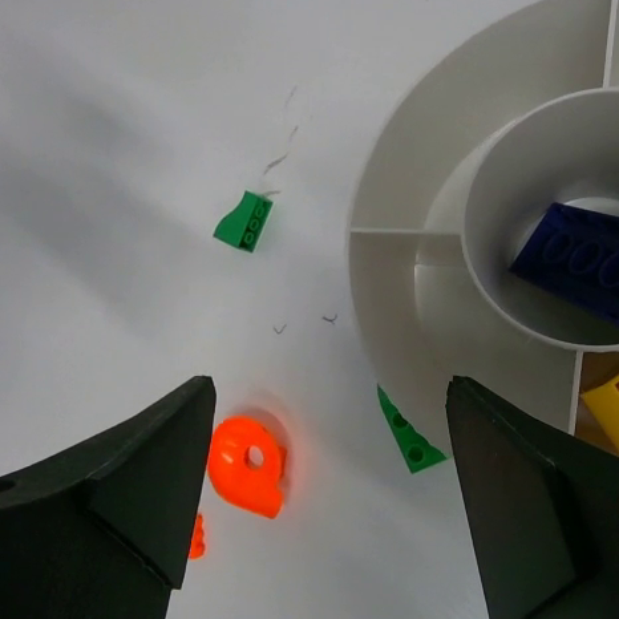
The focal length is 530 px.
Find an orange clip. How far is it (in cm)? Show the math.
Pixel: (247, 485)
Edges: (244, 508), (249, 417)
Span in the image = √((249 - 244)² + (508 - 417)²) = 91 px
True span ≈ 4.7 cm
Distance = focal length × true span / span in the image = 530 × 4.7 / 91 = 27.4 cm
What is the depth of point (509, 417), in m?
0.109
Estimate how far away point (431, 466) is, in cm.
25.1
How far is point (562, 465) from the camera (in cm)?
8.4
